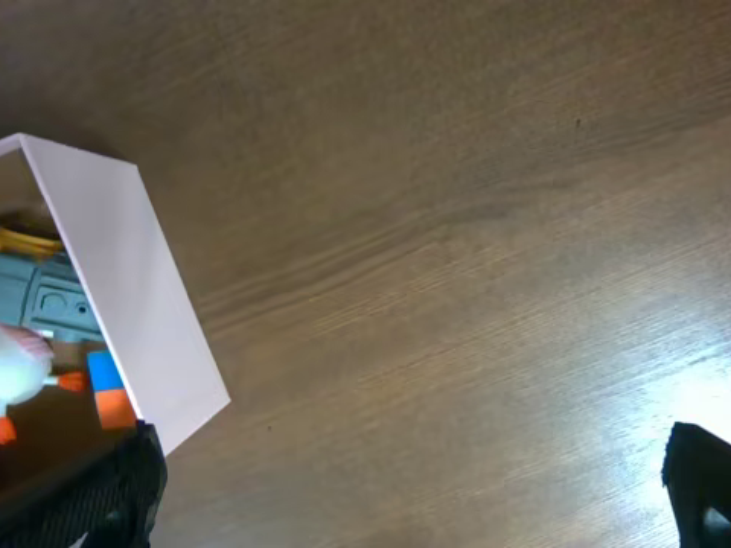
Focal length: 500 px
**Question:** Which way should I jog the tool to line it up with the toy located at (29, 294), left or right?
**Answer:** Left

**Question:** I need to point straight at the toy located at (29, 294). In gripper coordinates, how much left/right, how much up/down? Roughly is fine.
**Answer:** Left by 22 centimetres, down by 6 centimetres

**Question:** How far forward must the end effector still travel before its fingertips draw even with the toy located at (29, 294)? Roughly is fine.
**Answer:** Roughly 18 centimetres

